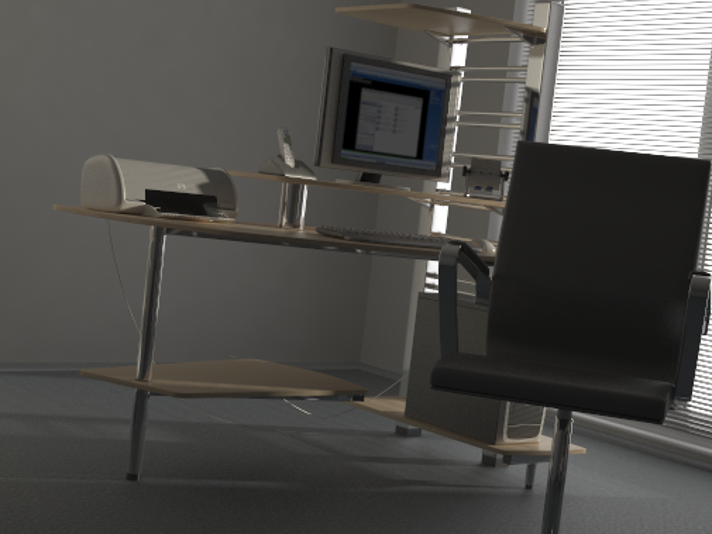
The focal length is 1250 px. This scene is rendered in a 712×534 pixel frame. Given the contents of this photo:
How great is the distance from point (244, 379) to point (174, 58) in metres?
2.11

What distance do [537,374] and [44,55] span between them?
3143 mm

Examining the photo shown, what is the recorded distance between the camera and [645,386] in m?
2.51

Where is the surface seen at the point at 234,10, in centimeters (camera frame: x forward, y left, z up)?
(553, 53, 112)

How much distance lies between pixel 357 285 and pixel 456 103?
2.04m

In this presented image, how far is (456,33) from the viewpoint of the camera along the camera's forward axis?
4.36 m

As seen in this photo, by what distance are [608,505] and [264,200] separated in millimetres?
2501

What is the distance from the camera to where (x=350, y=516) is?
3375 millimetres

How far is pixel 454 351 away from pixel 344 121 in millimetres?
1377

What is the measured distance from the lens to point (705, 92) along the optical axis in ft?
15.8

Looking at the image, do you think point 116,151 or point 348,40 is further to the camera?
point 348,40

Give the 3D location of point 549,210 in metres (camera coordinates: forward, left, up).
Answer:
(3.04, -0.47, 0.14)

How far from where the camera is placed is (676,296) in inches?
114

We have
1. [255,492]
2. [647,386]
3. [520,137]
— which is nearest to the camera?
[647,386]

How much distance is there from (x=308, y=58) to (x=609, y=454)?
2.35m

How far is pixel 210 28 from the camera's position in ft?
18.0

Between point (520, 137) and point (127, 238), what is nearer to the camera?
point (520, 137)

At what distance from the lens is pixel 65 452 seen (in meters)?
3.79

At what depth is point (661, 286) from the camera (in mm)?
2909

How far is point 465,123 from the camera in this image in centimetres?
443

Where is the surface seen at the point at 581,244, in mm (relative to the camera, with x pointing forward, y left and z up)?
(2993, -546, 55)

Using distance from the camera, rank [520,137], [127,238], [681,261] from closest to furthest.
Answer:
1. [681,261]
2. [520,137]
3. [127,238]

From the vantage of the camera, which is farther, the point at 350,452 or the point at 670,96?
the point at 670,96
